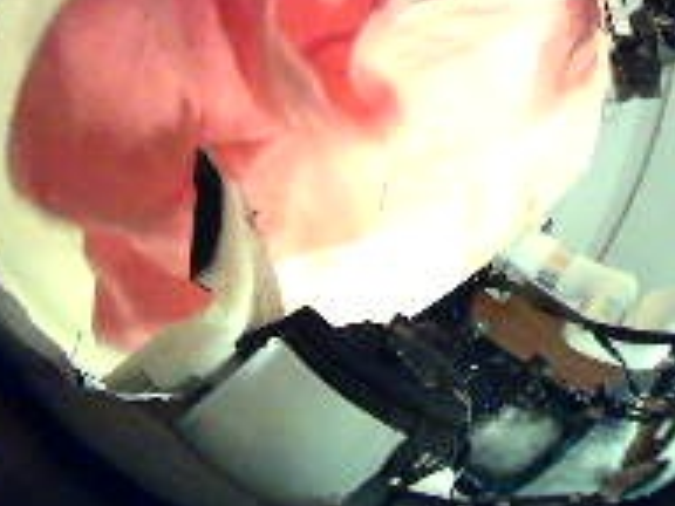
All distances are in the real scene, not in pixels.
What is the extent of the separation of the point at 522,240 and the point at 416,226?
354 millimetres

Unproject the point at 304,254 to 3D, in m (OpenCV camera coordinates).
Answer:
(-0.029, 0.002, 0.263)

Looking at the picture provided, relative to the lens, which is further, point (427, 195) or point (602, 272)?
point (602, 272)

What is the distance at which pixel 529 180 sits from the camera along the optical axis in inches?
15.09

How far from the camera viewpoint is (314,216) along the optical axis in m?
0.231

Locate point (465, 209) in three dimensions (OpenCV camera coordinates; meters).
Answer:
(0.161, -0.045, 0.331)

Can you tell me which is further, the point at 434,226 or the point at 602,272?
the point at 602,272

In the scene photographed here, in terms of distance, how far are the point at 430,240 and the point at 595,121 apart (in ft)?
1.899

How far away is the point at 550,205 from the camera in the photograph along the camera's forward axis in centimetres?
52.7

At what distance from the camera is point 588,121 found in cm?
40.0

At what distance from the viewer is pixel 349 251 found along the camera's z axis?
285 millimetres

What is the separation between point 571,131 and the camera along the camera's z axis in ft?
1.215

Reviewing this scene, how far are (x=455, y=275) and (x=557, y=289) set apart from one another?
9.23 inches

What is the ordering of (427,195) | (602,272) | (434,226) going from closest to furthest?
(427,195), (434,226), (602,272)

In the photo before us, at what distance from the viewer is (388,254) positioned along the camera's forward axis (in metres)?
0.318

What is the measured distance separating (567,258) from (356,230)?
18.13 inches

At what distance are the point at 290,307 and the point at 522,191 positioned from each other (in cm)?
38.2

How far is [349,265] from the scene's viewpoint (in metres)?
0.301

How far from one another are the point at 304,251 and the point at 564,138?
1.611 ft

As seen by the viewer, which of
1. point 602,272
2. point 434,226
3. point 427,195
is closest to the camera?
point 427,195

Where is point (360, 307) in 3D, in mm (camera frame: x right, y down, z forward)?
(26, 70, 376)

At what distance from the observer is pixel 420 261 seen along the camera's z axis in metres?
0.362
